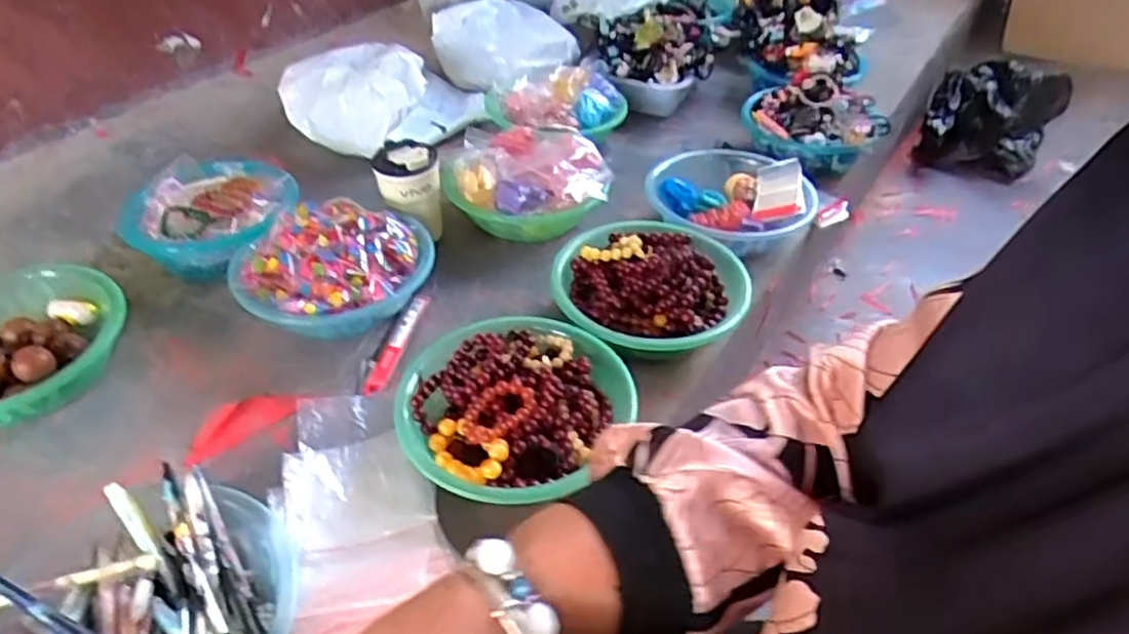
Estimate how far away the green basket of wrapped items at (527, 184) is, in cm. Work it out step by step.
Edges: (442, 180), (612, 180)
Physical size ≈ 25.2 cm
Apparent size = 612 − 442 = 170 px
Focal length ≈ 720 px
Distance = focal length × physical size / apparent size = 720 × 25.2 / 170 = 106.7 cm
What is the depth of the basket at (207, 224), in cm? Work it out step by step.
Edges: (155, 262), (262, 161)
Physical size ≈ 20.6 cm
Apparent size = √((262 − 155)² + (262 − 161)²) = 147 px
Distance = focal length × physical size / apparent size = 720 × 20.6 / 147 = 100.9 cm
